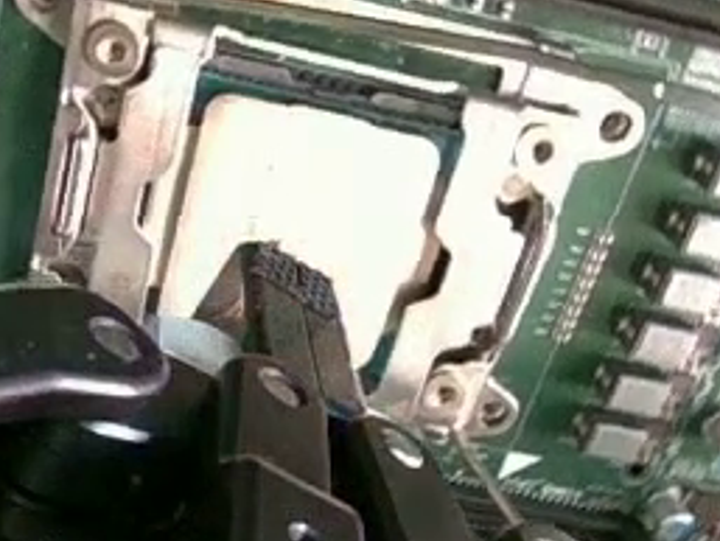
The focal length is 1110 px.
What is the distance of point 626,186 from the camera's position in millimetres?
196

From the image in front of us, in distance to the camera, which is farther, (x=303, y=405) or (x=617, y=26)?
(x=617, y=26)

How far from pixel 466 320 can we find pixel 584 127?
1.41 inches

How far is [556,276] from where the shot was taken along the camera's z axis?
0.201 meters

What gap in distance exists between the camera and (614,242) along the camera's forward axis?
0.657ft

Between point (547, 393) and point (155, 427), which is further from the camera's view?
point (547, 393)

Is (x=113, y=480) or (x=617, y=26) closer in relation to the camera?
(x=113, y=480)

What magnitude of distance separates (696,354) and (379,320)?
0.060m

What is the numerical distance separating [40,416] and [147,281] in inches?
3.30

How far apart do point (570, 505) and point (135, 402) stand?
0.133 meters

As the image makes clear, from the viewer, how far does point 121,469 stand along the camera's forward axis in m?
0.108

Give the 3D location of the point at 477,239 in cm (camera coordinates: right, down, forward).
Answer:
(1.8, -0.5, 18.5)

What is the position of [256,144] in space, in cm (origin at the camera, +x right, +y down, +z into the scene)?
(-1.6, -1.9, 17.5)

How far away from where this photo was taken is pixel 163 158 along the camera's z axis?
0.175m

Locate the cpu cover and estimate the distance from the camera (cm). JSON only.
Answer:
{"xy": [121, 29], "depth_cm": 16.7}

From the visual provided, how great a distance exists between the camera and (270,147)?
0.176 meters

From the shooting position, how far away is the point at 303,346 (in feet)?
0.485

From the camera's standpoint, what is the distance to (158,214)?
0.179 meters
